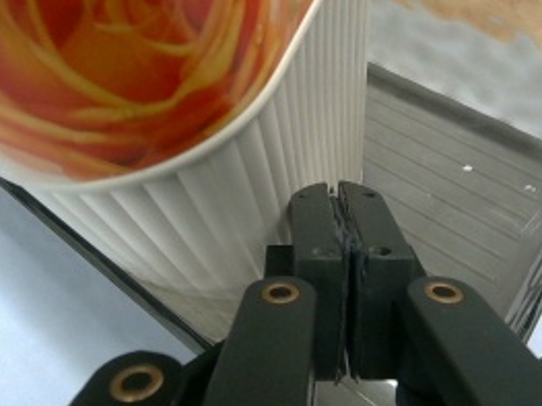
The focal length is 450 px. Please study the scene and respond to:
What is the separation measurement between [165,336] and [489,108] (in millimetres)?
165

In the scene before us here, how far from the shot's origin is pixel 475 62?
0.179 meters

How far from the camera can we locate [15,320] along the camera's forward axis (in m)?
0.181

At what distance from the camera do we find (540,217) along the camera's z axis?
0.560ft

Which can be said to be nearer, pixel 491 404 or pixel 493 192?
pixel 491 404

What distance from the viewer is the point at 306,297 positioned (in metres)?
0.069

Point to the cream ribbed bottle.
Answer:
[198, 153]

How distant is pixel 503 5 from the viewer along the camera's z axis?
152 mm

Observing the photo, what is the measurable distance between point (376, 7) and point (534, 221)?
111 mm

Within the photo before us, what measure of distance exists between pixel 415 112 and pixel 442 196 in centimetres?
4.5

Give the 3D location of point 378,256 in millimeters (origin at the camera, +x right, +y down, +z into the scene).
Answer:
(19, 9, 77)

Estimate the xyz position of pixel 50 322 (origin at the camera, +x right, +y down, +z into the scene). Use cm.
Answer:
(-8.5, 4.6, 17.9)

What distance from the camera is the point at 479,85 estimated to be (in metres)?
0.187

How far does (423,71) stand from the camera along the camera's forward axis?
7.93 inches

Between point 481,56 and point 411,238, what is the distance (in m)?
0.079

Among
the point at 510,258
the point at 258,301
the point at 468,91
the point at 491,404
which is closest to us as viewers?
the point at 491,404

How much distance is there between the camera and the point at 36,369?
6.72 inches
